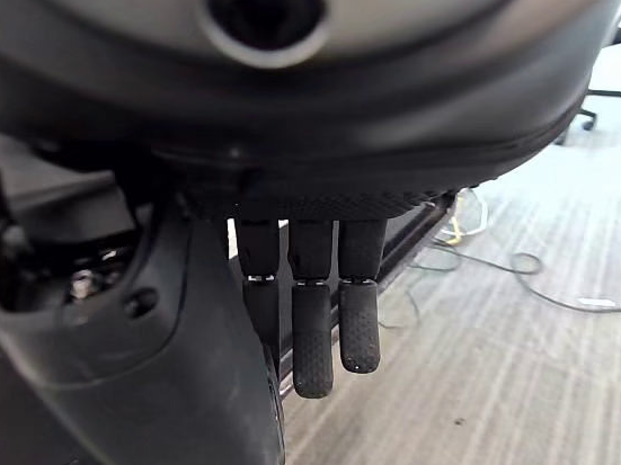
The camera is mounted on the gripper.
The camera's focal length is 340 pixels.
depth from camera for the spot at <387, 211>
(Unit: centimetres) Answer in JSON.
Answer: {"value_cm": 9.5}
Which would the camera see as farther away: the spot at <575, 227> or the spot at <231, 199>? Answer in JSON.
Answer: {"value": "spot at <575, 227>"}
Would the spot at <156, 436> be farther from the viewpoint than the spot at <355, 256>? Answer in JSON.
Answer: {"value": false}
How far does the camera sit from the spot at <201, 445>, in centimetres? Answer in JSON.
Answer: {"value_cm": 6.7}
